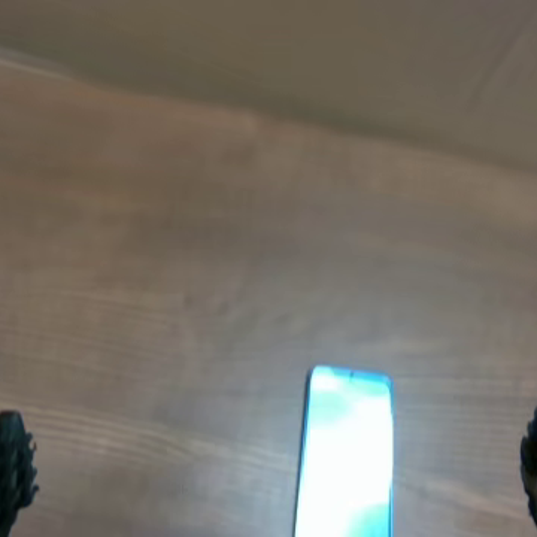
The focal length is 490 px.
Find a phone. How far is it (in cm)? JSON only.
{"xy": [343, 501], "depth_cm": 38.5}
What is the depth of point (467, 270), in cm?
50.9
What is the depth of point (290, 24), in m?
0.499
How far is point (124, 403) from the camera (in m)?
0.412
